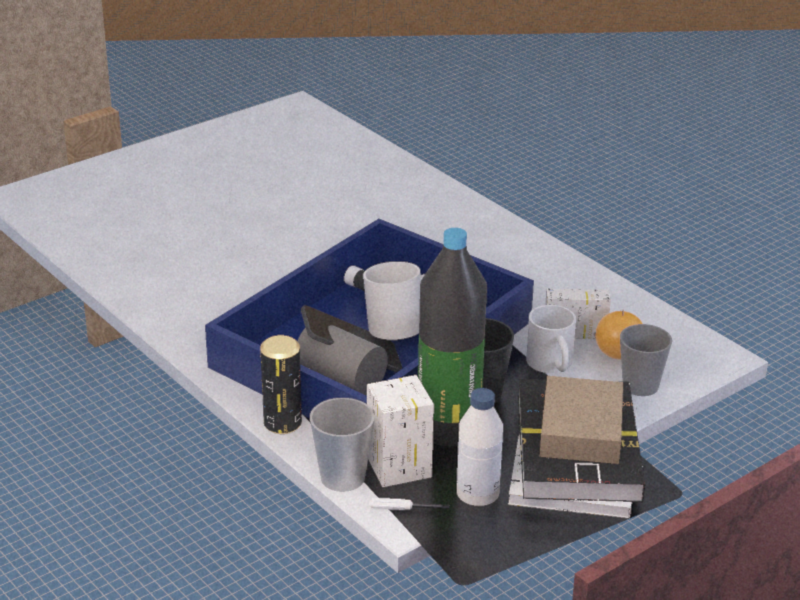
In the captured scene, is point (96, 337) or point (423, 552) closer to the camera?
point (423, 552)

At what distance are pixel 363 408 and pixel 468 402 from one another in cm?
15.2

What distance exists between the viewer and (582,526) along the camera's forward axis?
205.0cm

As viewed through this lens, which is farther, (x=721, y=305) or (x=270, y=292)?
(x=721, y=305)

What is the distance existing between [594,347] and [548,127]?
2.800 metres

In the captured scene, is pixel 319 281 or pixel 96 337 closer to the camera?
pixel 319 281

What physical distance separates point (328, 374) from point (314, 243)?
1.398 feet

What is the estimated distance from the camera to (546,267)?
2.589 m

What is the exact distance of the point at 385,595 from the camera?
10.790 ft

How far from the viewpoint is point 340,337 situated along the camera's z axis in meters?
2.272

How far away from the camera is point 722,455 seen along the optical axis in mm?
3694

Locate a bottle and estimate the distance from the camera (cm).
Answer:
(480, 450), 203.4 cm

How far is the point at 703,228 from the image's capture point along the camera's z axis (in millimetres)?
4582

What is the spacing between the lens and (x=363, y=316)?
2454 millimetres

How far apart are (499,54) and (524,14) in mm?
219

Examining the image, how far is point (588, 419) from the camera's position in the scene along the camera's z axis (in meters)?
2.100

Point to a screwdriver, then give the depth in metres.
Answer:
(401, 504), 2.066 metres

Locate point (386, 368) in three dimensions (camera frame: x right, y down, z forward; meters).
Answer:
(-0.020, 0.099, 2.311)

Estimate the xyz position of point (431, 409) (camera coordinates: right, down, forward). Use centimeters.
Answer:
(4.1, 14.2, 206.9)
